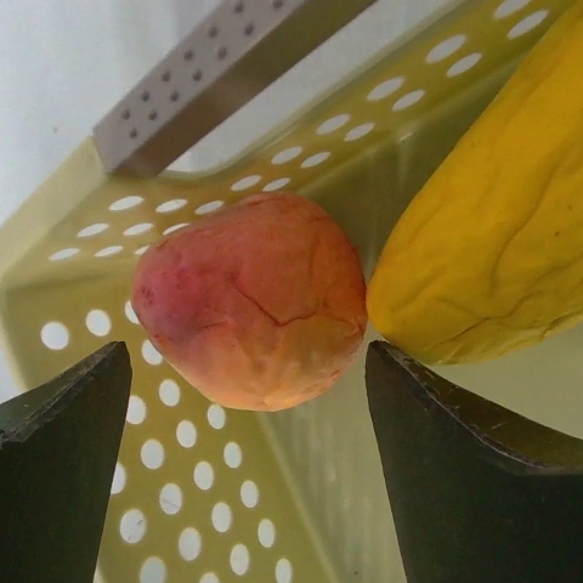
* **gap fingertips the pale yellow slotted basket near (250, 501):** 6.2 cm.
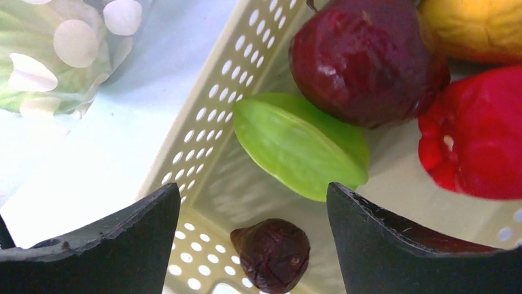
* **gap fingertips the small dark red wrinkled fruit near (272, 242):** 6.6 cm.
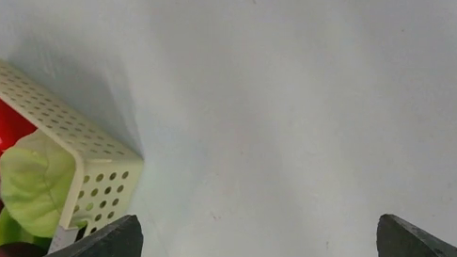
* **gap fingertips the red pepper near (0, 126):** 36.9 cm.
